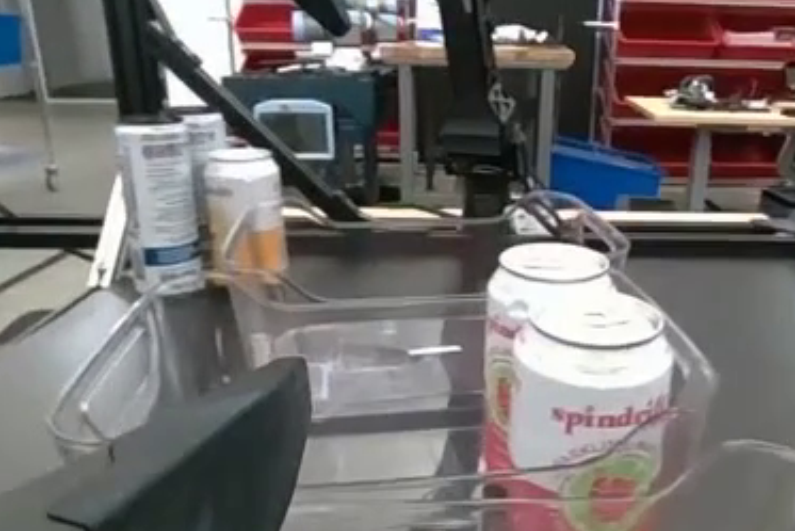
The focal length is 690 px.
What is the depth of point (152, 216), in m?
0.565
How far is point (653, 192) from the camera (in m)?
2.328
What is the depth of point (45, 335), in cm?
52.8
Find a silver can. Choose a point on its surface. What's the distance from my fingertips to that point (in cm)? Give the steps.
Where the fingertips would meet: pixel (559, 382), depth: about 10.9 cm
Silver can: pixel (152, 139), depth: about 54.8 cm
Ahead = object depth - fingertip depth = 54.8 - 10.9 = 43.9 cm
Right of the fingertips: about -28.3 cm
Down from the fingertips: about -11.9 cm
Total distance = sqrt(ahead^2 + right^2 + down^2) = sqrt(43.9^2 + (-28.3)^2 + (-11.9)^2) = 53.6 cm
